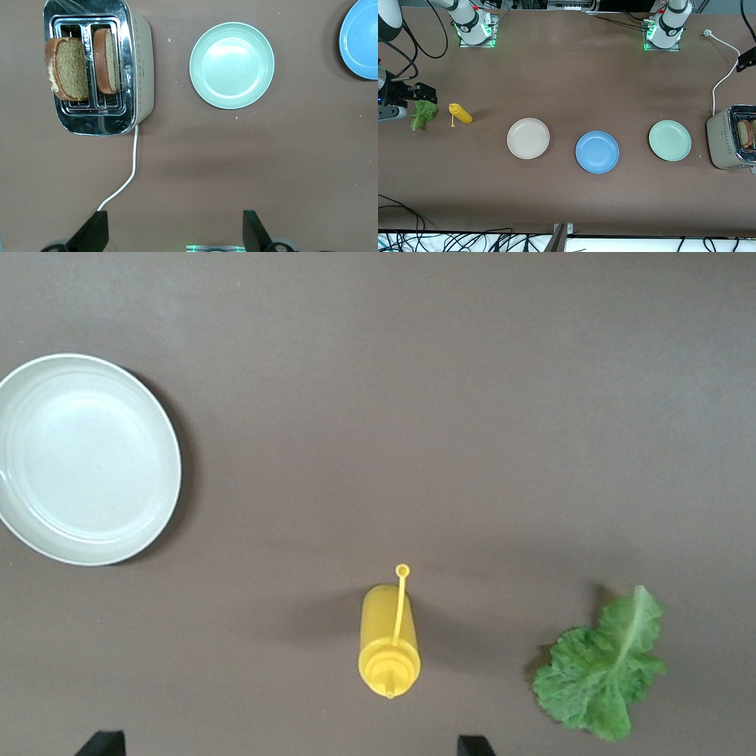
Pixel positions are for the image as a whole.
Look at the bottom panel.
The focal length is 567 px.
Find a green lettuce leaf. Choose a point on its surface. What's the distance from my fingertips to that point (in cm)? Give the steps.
Where the fingertips would meet: pixel (296, 747), depth ≈ 16.4 cm
Green lettuce leaf: pixel (603, 665), depth ≈ 54.9 cm
Forward = object depth − fingertip depth = 54.9 − 16.4 = 38.5 cm
Right of the fingertips ≈ 27.5 cm
Down from the fingertips ≈ 6.1 cm
Straight-line distance = √(forward² + right² + down²) = √(38.5² + 27.5² + 6.1²) = 47.7 cm
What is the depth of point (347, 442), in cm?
53.6
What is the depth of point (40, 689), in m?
0.62
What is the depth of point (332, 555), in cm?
56.3
